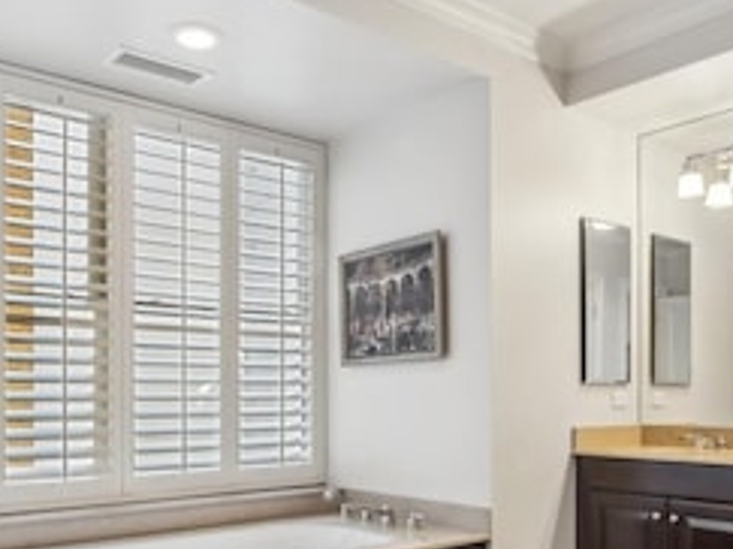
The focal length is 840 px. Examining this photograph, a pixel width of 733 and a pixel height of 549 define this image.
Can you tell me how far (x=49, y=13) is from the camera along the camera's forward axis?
2.89 m

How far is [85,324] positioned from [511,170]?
1781 mm

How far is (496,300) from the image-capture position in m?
3.30

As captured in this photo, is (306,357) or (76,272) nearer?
(76,272)

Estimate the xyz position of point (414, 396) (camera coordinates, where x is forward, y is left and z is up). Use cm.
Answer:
(356, -21, -54)

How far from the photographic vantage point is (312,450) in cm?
392

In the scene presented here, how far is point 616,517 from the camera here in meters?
3.39

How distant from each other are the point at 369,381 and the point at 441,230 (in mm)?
776

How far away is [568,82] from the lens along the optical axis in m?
3.72

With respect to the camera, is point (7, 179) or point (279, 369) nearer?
point (7, 179)

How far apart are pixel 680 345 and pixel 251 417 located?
6.50 ft

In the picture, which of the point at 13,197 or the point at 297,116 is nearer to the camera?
the point at 13,197

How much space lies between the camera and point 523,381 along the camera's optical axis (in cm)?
337

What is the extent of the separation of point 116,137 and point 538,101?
5.61 ft

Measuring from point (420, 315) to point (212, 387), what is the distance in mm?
958

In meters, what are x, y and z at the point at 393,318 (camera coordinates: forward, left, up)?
(3.65, -0.12, -0.21)

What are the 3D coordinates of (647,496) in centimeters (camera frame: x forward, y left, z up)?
(330, -114, -91)

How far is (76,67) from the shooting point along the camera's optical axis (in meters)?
3.30

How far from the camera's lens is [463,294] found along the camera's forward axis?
3387 millimetres

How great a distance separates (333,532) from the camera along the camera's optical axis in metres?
3.41

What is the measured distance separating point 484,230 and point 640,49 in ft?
3.03
